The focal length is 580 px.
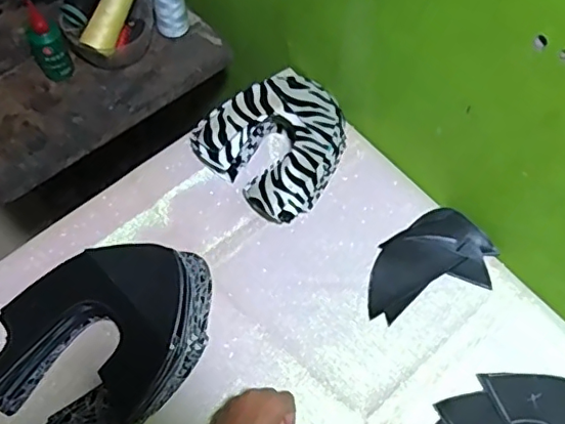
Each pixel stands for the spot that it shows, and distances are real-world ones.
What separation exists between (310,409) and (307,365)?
0.163ft

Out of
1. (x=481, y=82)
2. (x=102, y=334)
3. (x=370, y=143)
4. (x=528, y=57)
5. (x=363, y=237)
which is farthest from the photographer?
(x=370, y=143)

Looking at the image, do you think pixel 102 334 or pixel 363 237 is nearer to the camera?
pixel 102 334

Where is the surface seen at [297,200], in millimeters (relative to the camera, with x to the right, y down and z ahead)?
(19, -13, 708)

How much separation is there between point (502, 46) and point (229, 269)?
39.0cm

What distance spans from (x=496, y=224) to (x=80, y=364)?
20.29 inches

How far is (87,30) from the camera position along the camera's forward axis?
0.813 meters

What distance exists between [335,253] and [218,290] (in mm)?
153

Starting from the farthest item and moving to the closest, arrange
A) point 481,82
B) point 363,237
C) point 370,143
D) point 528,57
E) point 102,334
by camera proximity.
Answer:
1. point 370,143
2. point 363,237
3. point 102,334
4. point 481,82
5. point 528,57

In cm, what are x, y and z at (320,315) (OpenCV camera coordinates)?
(4.7, 12.6, 68.3)

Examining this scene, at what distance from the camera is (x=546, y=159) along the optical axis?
57.5cm

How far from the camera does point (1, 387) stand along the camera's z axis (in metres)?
0.618

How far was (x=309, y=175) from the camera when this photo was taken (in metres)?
0.715

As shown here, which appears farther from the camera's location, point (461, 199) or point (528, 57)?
point (461, 199)

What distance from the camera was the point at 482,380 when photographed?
2.107ft

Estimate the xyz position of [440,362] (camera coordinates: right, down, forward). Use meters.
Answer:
(0.186, 0.177, 0.661)

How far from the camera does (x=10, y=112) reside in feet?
2.707

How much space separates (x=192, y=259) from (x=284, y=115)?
21.6 centimetres

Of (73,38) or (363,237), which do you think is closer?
(363,237)

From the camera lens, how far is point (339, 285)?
704mm

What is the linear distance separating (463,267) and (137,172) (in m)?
0.437

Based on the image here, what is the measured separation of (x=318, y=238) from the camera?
737 millimetres

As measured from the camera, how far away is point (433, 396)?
2.097 ft
